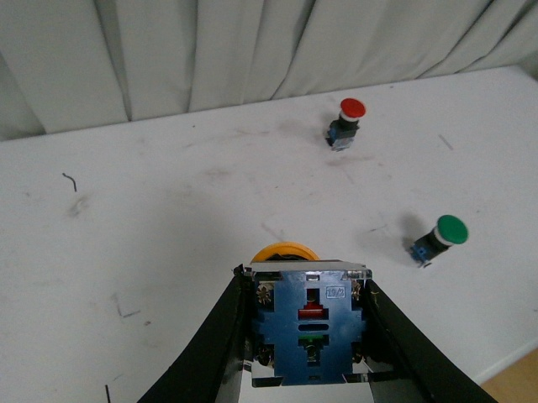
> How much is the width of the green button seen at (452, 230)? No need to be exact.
The green button seen at (452, 230): about 0.04 m.
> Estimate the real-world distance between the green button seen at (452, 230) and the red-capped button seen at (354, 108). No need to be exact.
0.21 m or so.
